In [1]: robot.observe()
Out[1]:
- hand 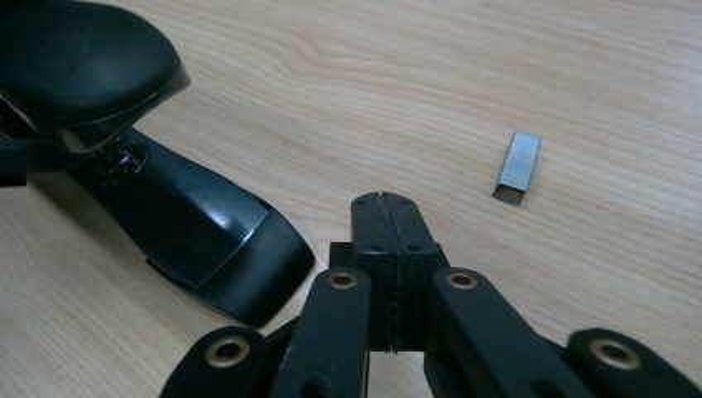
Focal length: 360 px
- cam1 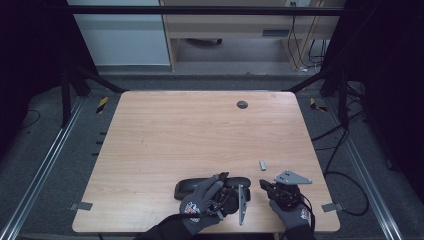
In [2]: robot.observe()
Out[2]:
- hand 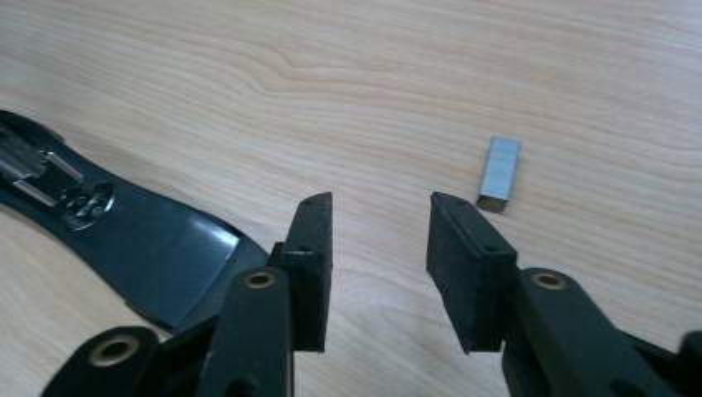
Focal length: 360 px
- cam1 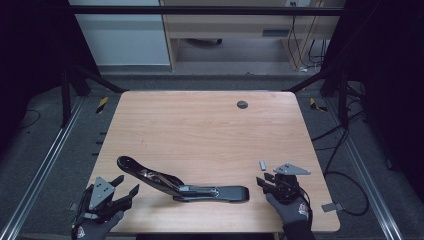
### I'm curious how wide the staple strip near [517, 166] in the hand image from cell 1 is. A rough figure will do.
Roughly 13 mm

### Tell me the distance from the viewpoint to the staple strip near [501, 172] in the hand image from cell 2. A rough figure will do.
Roughly 160 mm

